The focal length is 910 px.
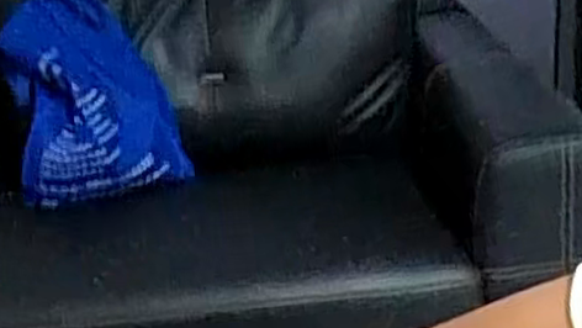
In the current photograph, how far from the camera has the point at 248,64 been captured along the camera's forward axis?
1.857 meters

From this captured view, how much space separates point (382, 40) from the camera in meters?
2.033

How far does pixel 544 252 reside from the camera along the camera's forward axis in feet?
4.572

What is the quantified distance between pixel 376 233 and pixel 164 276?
0.443 m

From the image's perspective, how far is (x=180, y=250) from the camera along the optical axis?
5.620ft

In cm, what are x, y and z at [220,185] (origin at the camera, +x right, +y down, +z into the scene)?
(-13.4, 4.1, 170.4)

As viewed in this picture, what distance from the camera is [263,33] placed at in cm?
188.0

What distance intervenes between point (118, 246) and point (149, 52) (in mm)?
379

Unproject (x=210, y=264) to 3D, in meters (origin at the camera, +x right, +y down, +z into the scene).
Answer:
(-0.157, 0.196, 1.757)

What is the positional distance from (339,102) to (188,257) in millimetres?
448

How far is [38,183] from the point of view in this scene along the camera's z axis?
60.51 inches

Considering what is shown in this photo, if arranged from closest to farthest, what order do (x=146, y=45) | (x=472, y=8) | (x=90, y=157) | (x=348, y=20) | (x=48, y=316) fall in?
(x=48, y=316) < (x=90, y=157) < (x=146, y=45) < (x=348, y=20) < (x=472, y=8)

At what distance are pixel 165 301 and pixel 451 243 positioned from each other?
742mm

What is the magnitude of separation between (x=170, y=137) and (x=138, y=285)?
11.92 inches

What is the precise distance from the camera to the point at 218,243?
1.745m

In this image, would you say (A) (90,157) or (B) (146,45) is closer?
(A) (90,157)

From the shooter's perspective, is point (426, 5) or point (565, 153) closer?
point (565, 153)

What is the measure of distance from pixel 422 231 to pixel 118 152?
2.172 feet

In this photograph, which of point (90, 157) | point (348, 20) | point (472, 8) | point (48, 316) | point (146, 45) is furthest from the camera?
point (472, 8)

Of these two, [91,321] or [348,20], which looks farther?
[348,20]

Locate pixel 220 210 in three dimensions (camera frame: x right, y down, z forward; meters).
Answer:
(-0.134, 0.088, 1.713)

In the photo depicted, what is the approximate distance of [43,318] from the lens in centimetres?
132.0

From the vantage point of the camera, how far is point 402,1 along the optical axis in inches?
80.74
